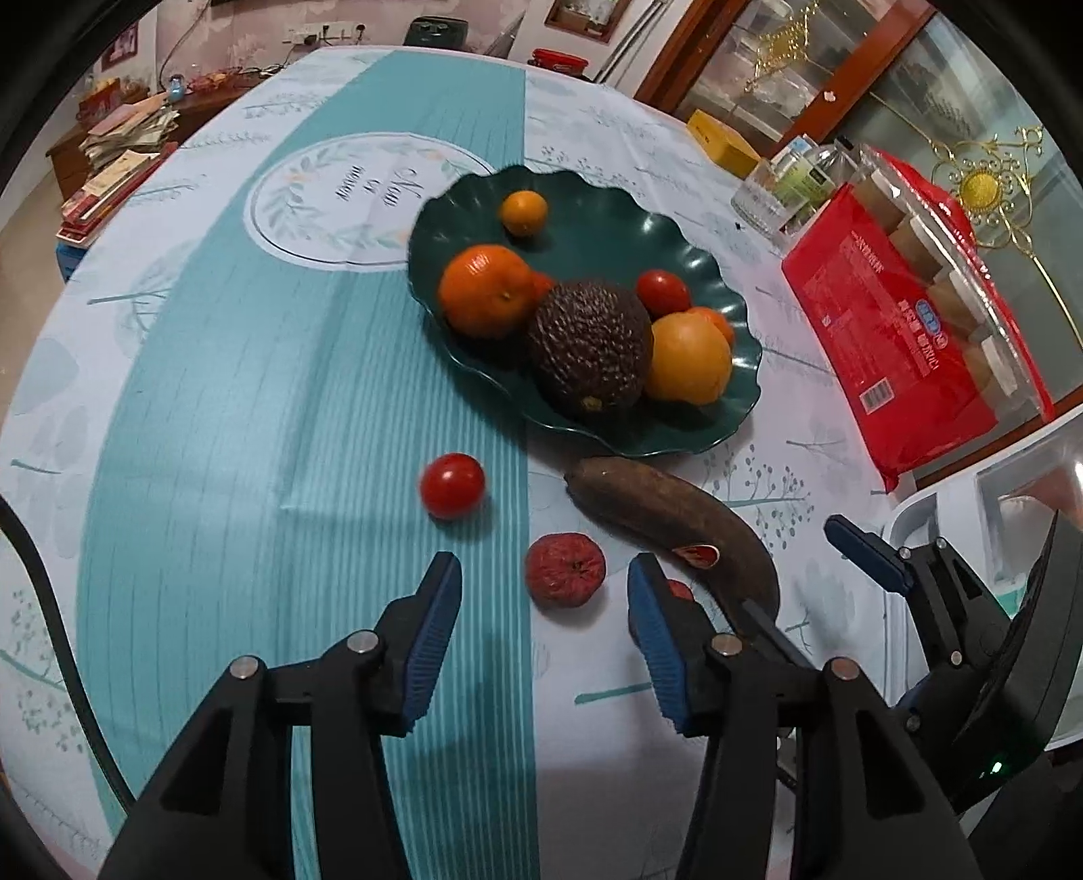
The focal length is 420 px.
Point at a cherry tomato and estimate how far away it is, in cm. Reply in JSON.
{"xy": [451, 485], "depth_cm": 16.0}
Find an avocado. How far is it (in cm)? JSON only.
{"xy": [587, 347], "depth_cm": 17.0}
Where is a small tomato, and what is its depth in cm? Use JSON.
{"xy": [662, 290], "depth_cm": 24.0}
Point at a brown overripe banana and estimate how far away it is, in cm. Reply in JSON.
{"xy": [671, 522], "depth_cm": 18.2}
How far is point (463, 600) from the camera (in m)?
0.166
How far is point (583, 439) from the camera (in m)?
0.214
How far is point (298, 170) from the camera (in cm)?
22.8
